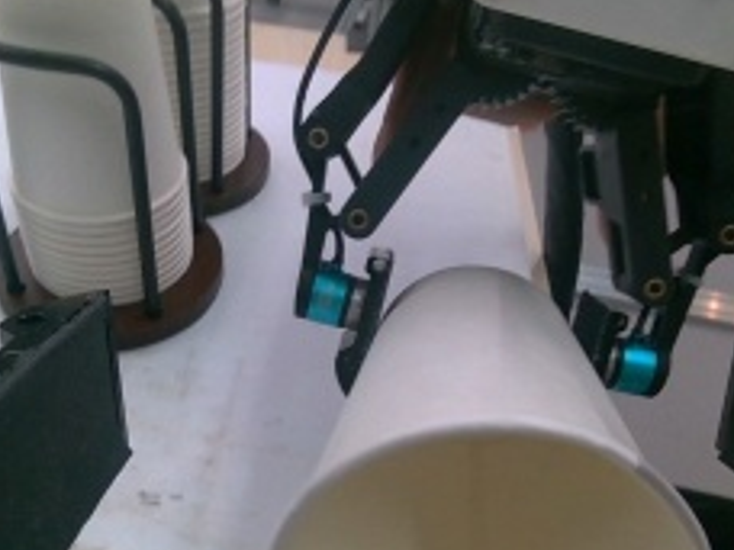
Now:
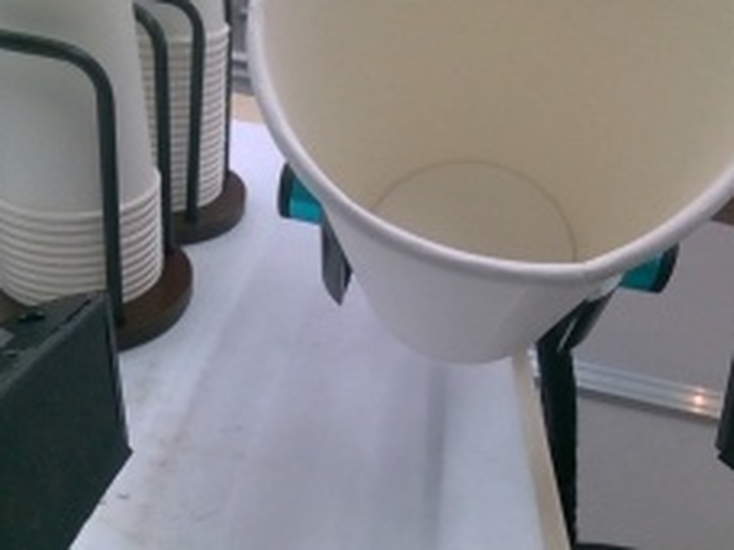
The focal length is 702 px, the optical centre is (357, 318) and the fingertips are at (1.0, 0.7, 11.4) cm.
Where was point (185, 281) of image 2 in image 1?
[215, 261]
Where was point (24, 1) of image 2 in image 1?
[41, 14]
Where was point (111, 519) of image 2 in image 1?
[164, 520]
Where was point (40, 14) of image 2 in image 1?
[59, 26]
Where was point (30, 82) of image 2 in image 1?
[53, 94]
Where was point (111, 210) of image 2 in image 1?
[142, 210]
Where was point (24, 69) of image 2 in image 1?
[46, 83]
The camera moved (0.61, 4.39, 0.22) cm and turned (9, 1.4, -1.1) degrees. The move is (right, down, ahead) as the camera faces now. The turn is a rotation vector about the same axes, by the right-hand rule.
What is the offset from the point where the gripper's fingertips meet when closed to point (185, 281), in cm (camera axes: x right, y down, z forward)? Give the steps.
Same point in image 1: (215, 261)
Lens distortion: small
With the camera's turn undone = (215, 261) rotated by (-9, -1.4, 1.1) degrees = (197, 369)
Parallax in y = 369 - 281 = 88 px
Pixels from centre = 369 - 318 = 51 px
Depth = (focal length * move down - pixels from centre * move ahead) / parallax = (702 * 4.39 - 51 * 0.22) / 88 = (3081.78 - 11.22) / 88 = 3070.56 / 88 = 34.9 cm
Right of the camera = (x - centre x) * depth / focal length = (185 - 357) * 34.9 / 702 = -8.6 cm
Down from the camera = (y - centre y) * depth / focal length = (281 - 318) * 34.9 / 702 = -1.8 cm
From the fingertips = (right, down, depth) - fingertips = (-8.6, -1.8, 34.9) - (1.0, 0.7, 11.4) = (-9.6, -2.5, 23.5) cm
Is that point where the fingertips would close? no
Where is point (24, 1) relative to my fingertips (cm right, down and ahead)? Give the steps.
Same point in image 1: (41, 14)
Lens distortion: small
With the camera's turn undone = (41, 14) rotated by (-9, -1.4, 1.1) degrees = (42, 129)
Parallax in y = 129 - 1 = 128 px
Pixels from centre = 129 - 318 = -189 px
Depth = (focal length * move down - pixels from centre * move ahead) / parallax = (702 * 4.39 - (-189) * 0.22) / 128 = (3081.78 - (-41.58)) / 128 = 3123.36 / 128 = 24.4 cm
Right of the camera: about -11.7 cm
Down from the camera: about -11.2 cm
From the fingertips = (right, down, depth) - fingertips = (-11.7, -11.2, 24.4) - (1.0, 0.7, 11.4) = (-12.7, -11.9, 13.0) cm
Is that point where the fingertips would close? no
